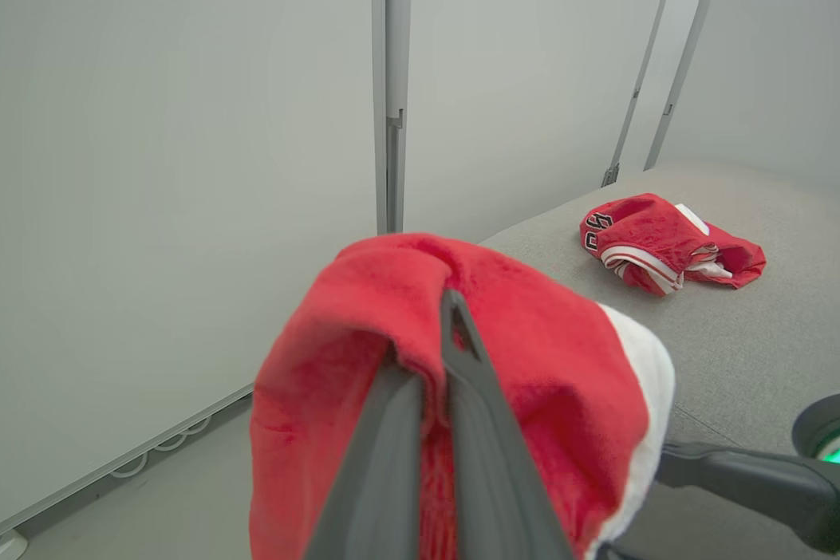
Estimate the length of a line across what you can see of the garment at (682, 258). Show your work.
True span ~ 21.2 cm
Edge pixels: (591, 209), (736, 288)
Span in the image = sqrt((736 - 591)**2 + (288 - 209)**2) = 165 px
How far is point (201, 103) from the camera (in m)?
0.46
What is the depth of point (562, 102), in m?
1.05
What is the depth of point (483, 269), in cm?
10.3
